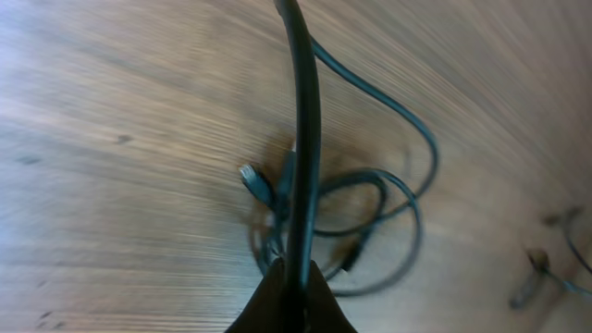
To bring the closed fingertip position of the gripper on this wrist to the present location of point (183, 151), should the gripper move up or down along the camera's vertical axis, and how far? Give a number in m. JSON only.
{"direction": "up", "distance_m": 0.045}

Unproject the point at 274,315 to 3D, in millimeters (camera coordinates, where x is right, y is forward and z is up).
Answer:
(-5, 60, -30)

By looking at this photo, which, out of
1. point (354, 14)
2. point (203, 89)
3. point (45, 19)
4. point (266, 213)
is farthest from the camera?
point (266, 213)

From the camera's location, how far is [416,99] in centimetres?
27.6

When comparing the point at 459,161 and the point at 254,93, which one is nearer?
the point at 254,93

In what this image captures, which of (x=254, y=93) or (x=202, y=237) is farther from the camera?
(x=202, y=237)

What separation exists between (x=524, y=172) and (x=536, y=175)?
3.6 centimetres

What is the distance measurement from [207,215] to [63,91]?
11.7 cm

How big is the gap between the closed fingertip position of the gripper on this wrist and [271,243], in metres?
0.169

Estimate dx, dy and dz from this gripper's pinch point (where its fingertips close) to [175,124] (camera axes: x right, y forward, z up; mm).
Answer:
(-76, 96, 61)

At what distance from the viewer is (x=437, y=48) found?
265 mm

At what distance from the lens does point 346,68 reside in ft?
0.759

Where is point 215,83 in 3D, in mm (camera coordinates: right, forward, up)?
(-52, 193, 54)

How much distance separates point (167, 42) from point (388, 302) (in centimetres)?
37.1

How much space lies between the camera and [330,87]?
23.1 cm

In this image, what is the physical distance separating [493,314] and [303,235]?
0.661 m

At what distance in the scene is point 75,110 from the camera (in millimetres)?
165

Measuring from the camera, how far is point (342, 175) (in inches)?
10.56

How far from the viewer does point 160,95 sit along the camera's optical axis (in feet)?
0.595

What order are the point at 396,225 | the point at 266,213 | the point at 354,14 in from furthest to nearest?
1. the point at 396,225
2. the point at 266,213
3. the point at 354,14

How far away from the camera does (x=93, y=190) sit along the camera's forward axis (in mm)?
183

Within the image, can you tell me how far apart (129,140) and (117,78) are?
0.120 feet

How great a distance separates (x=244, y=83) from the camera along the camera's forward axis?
0.201 meters

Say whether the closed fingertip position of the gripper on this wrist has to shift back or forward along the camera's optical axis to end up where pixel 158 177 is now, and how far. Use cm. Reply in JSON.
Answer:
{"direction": "forward", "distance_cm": 10.3}

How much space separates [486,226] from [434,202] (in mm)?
142

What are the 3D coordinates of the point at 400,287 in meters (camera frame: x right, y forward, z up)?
(0.131, 0.379, -0.152)

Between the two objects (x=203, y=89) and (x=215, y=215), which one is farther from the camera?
(x=215, y=215)
